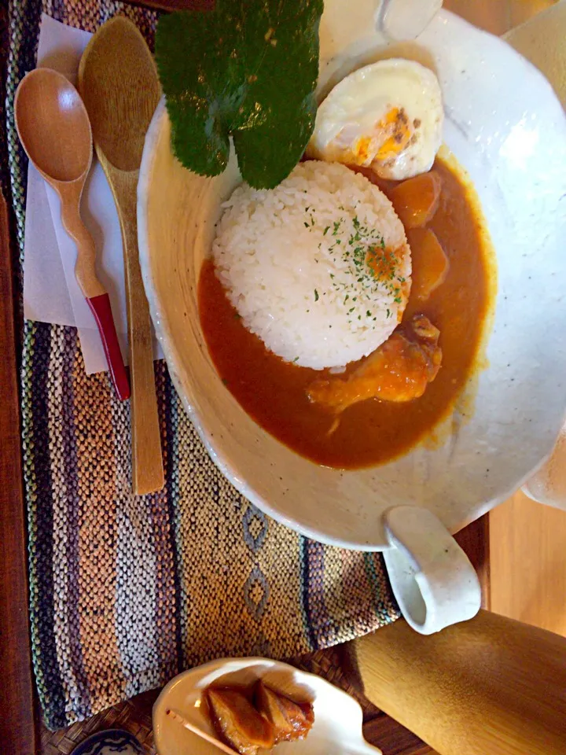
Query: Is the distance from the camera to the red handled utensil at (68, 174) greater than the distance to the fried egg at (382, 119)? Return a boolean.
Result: False
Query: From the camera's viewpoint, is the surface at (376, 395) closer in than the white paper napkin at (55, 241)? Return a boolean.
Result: False
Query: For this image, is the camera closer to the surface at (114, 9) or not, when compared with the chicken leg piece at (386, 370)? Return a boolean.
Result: True
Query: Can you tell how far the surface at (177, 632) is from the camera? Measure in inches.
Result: 14.9 in
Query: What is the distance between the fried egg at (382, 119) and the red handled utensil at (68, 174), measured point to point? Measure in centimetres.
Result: 16.8 cm
